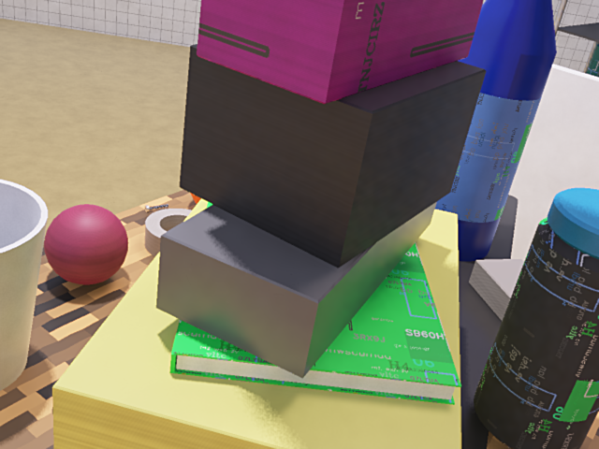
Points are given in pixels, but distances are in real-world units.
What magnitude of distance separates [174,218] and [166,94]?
7.577 ft

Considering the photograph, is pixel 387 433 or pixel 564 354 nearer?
pixel 387 433

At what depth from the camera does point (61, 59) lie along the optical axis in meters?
2.931

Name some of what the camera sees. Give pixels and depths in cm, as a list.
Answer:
- box (325, 153): 26.9 cm

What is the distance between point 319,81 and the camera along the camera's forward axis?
247 millimetres

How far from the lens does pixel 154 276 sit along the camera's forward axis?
34.8cm

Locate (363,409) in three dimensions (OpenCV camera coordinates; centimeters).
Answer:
(2.7, 7.9, 28.7)

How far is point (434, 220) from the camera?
0.457m

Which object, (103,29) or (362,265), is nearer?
(362,265)

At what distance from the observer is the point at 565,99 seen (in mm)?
835

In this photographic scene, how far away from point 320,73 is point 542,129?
0.692m

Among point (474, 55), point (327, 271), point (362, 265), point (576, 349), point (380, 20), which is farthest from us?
point (474, 55)

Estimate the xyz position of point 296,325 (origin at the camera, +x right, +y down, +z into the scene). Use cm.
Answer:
(-0.1, 4.0, 27.1)

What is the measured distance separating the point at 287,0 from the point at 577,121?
2.256ft

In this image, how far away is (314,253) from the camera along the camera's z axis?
289 millimetres

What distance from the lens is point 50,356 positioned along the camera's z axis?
1.351 ft

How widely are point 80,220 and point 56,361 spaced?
0.316 feet

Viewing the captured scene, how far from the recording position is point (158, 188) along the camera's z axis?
6.622 feet
